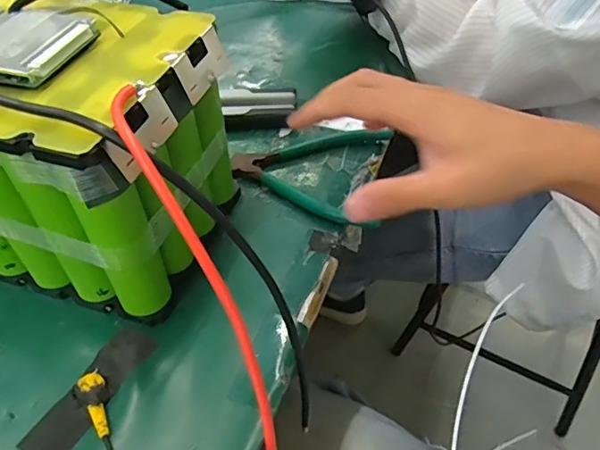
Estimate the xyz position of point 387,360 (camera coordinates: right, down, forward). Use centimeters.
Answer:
(21.0, 32.3, 120.7)

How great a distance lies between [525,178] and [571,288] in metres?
0.445

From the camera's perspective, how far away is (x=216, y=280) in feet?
0.750

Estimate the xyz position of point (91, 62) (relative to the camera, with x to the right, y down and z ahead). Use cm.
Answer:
(-11.3, -8.8, 27.3)

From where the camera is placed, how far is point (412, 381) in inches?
46.59

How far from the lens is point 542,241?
639 millimetres

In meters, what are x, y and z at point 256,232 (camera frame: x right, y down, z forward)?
(-0.033, 0.006, 0.381)

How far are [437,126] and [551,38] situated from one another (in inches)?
8.83

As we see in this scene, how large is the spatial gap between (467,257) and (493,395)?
486 millimetres

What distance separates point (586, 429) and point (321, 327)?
0.605 metres

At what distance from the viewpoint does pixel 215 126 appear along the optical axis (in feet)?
1.135

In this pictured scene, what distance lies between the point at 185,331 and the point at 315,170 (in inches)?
7.07

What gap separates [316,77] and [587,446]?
0.986 metres

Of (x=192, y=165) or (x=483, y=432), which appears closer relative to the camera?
(x=192, y=165)

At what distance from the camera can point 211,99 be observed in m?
0.338

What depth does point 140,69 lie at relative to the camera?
26.7 cm

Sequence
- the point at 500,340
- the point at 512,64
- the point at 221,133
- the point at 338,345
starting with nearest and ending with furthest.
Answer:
1. the point at 221,133
2. the point at 512,64
3. the point at 500,340
4. the point at 338,345

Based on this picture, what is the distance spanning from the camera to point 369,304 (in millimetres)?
1220

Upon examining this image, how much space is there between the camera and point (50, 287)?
34.0 centimetres

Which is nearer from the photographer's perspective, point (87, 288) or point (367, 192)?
point (367, 192)

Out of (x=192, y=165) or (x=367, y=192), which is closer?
(x=367, y=192)

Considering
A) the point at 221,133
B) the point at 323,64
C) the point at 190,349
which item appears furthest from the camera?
the point at 323,64

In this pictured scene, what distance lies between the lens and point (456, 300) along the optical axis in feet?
4.028
